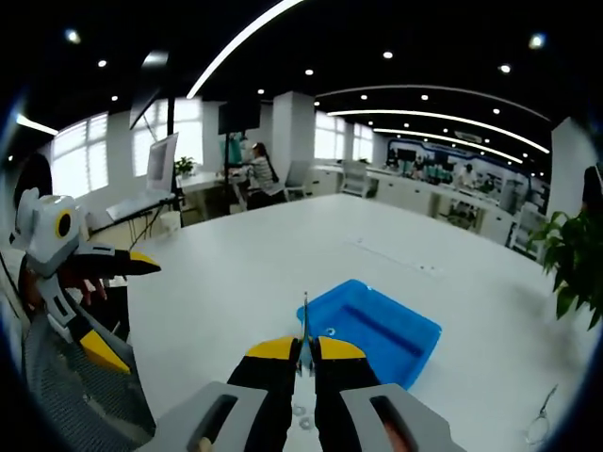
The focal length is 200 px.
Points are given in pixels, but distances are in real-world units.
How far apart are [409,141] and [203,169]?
18.907 feet

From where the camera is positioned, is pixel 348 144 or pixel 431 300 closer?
pixel 431 300

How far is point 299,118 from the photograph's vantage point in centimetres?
365.2

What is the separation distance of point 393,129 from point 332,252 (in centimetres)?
645.7

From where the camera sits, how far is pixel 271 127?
4.409 metres

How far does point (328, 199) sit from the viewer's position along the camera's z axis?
3.437ft

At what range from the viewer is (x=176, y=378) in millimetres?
170

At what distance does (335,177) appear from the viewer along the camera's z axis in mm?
3137

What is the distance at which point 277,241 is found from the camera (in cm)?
54.7

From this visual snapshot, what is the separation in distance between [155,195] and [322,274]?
693 millimetres

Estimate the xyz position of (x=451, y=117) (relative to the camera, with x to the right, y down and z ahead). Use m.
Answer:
(3.243, -2.720, 2.807)

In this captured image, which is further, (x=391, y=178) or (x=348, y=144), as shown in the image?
(x=348, y=144)

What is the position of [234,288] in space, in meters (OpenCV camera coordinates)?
(-0.131, 0.089, 0.353)

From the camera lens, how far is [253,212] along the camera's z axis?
0.800 meters

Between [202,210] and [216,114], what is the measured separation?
2.650m

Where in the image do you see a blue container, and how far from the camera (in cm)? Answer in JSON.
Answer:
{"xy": [378, 327], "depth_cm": 26.8}

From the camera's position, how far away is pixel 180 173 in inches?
97.50

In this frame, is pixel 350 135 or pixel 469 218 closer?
pixel 469 218
